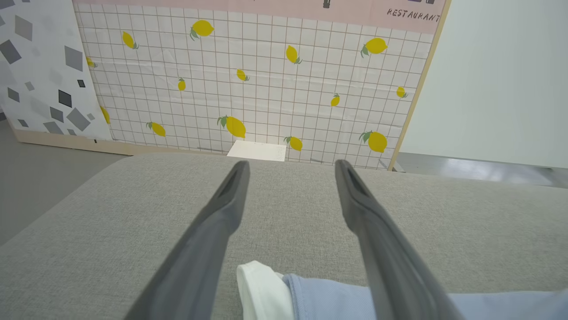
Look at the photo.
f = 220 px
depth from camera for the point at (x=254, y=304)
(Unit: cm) about 15.4 cm
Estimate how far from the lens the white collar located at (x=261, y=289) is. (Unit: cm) about 16.1 cm
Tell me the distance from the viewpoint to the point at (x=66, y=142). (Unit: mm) about 1018 mm
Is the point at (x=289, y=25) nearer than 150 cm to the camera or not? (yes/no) yes
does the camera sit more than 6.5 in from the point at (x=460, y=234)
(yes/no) yes
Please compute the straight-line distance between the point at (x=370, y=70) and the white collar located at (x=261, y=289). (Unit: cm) about 78.9 cm
